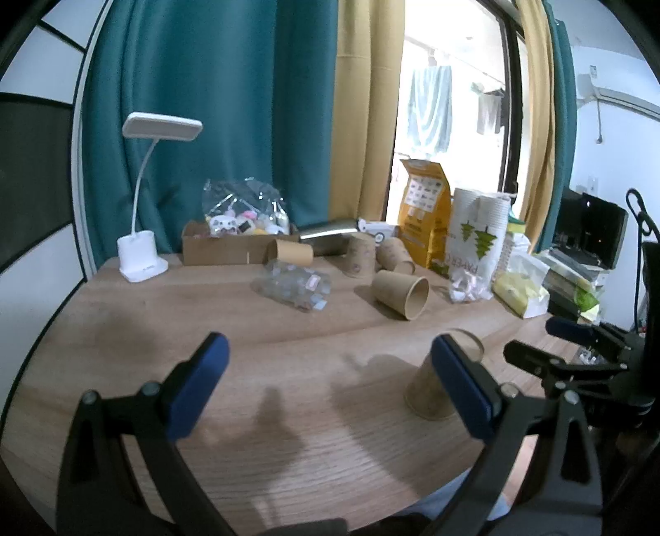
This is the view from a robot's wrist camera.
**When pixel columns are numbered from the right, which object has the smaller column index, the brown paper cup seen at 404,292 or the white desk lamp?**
the brown paper cup

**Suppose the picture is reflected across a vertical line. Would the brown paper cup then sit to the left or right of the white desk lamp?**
left

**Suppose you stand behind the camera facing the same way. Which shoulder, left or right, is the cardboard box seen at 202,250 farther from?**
right

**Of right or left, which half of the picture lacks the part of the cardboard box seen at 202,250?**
right

